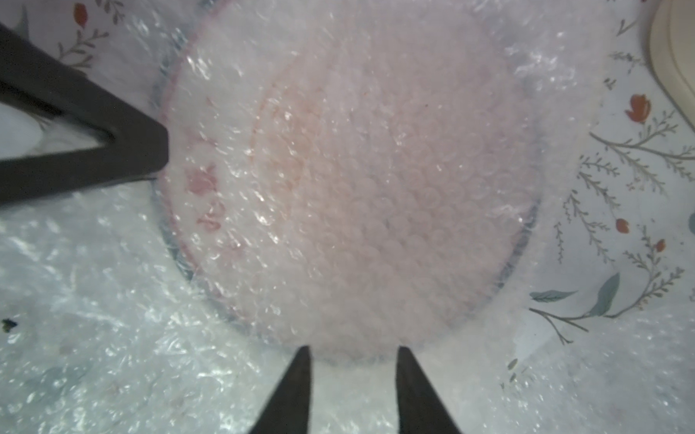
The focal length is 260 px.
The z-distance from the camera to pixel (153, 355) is 13.5 centimetres.
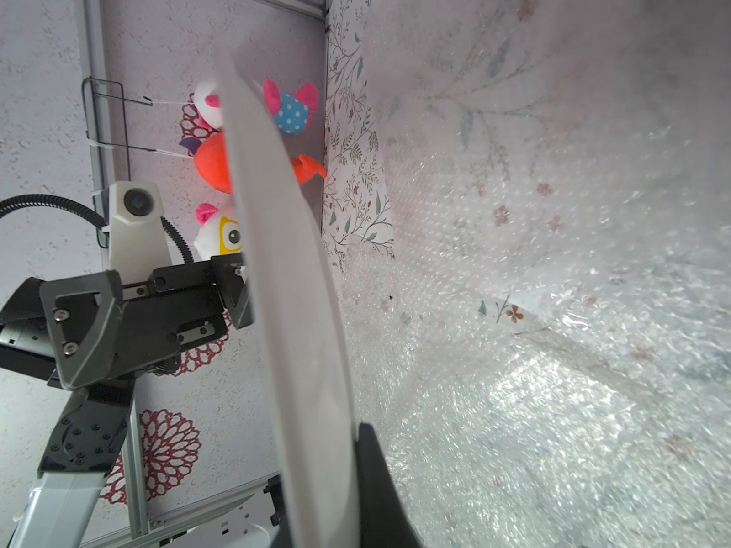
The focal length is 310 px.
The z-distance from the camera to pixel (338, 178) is 54.4 centimetres.
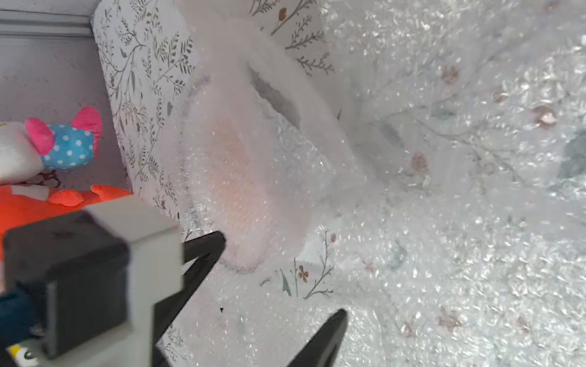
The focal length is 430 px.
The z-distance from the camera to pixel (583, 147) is 18.8 centimetres.
